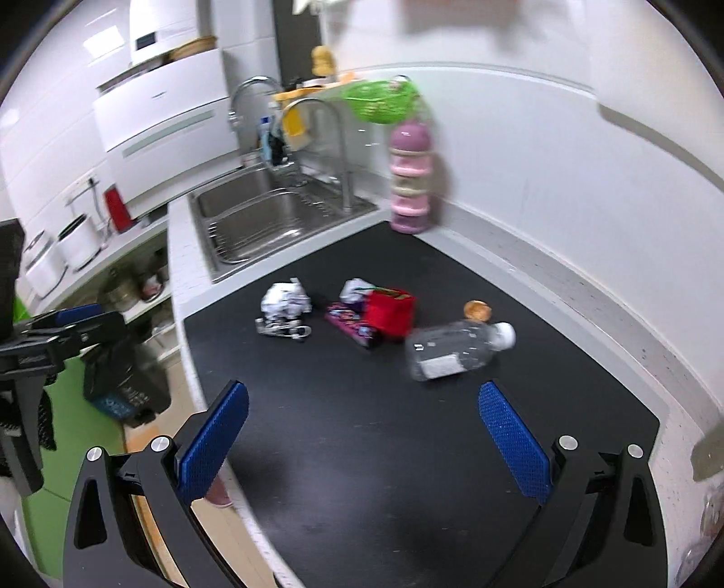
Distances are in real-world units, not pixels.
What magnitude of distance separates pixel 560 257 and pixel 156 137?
4.181 ft

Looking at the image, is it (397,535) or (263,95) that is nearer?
(397,535)

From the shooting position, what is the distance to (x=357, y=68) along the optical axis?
48.1cm

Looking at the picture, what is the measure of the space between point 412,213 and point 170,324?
4.548 ft

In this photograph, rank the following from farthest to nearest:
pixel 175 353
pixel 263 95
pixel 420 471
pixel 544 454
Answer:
1. pixel 175 353
2. pixel 263 95
3. pixel 420 471
4. pixel 544 454

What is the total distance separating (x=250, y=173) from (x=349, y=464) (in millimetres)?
1143

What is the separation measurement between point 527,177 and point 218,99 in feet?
3.627

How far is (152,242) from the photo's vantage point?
45.18 inches

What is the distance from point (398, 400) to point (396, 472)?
8.3cm

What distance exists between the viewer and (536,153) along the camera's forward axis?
0.308 metres

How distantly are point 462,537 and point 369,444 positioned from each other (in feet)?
0.460

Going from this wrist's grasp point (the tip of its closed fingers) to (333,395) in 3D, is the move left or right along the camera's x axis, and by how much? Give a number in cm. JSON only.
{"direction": "left", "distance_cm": 3.7}

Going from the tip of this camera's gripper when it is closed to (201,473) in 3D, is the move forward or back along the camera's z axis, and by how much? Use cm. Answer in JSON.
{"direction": "back", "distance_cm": 6.5}

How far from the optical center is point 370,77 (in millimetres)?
467

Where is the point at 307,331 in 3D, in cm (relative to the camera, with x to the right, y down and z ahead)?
(-7.8, 3.3, 37.4)

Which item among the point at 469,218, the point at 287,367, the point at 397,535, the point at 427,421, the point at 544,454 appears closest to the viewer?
the point at 544,454

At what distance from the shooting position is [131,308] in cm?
107.4

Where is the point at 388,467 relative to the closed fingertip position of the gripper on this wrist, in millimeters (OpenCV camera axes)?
(22, 124, 115)

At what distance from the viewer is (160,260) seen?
1.156m

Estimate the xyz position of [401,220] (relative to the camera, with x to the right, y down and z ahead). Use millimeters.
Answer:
(72, -168, 520)

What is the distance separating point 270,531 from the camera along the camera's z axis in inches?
7.71

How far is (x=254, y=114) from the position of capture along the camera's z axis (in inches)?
40.40

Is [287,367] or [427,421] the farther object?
[287,367]

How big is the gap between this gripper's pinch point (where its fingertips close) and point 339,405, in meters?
0.187

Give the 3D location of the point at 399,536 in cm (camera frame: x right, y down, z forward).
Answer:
(3.3, 21.3, 19.2)

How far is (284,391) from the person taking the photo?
313mm

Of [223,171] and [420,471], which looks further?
[223,171]
